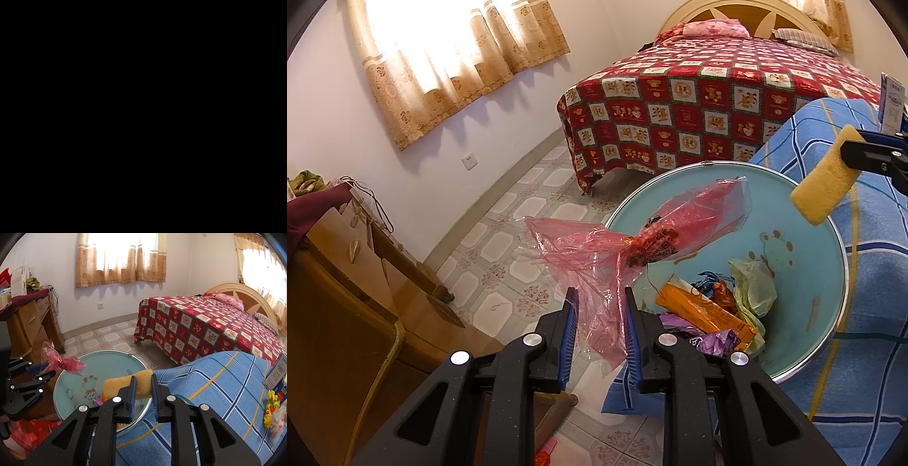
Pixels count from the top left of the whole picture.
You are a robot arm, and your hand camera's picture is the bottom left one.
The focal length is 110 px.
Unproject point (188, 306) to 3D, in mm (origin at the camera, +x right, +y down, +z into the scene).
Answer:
(359, -339, 751)

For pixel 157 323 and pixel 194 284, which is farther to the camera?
pixel 194 284

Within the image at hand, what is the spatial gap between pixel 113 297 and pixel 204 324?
142.7 cm

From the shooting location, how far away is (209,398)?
0.167 meters

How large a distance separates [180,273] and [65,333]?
100.76 inches

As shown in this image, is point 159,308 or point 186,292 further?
point 186,292

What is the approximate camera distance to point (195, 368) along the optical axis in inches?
9.65

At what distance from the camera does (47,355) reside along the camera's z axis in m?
0.166

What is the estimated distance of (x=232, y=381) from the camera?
195mm

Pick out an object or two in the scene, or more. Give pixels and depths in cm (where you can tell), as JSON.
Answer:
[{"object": "red patterned cover", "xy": [206, 322], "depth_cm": 54.8}, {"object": "yellow wrapper", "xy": [271, 405]}, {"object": "printed box", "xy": [276, 376]}, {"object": "blue plaid cloth", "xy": [215, 394], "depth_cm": 17.3}, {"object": "pink wrapper", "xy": [61, 362], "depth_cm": 17.3}, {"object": "basin", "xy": [111, 365], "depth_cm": 31.5}]

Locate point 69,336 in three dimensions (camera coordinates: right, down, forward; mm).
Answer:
(-1099, -217, 1412)

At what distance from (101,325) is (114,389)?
5.607 ft

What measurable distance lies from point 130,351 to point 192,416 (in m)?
1.193

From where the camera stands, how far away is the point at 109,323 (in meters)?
1.734

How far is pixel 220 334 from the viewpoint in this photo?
493 millimetres

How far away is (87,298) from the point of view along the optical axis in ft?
4.272

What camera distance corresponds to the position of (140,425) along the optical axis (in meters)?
0.175

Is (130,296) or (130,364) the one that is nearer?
(130,364)
